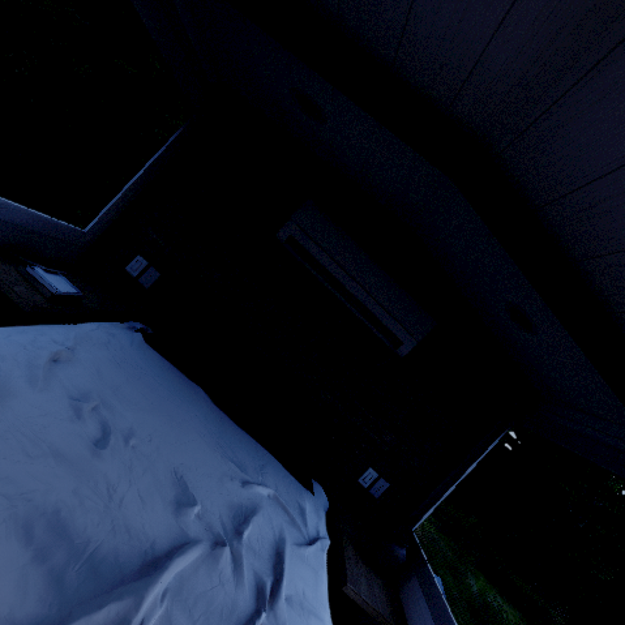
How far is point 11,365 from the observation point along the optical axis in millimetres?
1357

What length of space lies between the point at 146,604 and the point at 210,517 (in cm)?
51

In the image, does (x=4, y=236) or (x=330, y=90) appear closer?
(x=330, y=90)

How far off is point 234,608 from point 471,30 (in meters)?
1.66

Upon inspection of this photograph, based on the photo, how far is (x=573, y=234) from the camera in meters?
1.29

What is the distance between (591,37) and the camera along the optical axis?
2.83 ft

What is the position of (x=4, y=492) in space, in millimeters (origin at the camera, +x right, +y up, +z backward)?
(-680, -406, -953)

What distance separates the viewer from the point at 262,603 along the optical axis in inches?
48.9

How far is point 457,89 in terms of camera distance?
50.0 inches

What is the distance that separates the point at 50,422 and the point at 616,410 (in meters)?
2.23

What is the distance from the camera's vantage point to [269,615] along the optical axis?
1.22m

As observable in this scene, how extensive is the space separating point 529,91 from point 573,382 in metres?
1.50

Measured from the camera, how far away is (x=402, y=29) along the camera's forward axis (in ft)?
4.01

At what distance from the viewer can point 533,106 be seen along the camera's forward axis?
1.11 meters

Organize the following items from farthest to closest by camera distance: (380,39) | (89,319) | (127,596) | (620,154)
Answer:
(89,319) > (380,39) > (620,154) > (127,596)

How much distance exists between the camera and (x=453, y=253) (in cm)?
224

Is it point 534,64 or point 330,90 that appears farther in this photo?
point 330,90

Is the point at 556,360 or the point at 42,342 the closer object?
the point at 42,342

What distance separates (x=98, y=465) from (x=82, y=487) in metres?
0.12

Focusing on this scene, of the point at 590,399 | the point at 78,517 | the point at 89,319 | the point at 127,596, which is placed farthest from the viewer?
the point at 89,319

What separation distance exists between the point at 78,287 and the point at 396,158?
1951mm

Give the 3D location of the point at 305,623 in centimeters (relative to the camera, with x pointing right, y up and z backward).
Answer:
(-2, -104, -133)

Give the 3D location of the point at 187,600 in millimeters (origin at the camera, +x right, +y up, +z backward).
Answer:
(-321, -753, -1055)
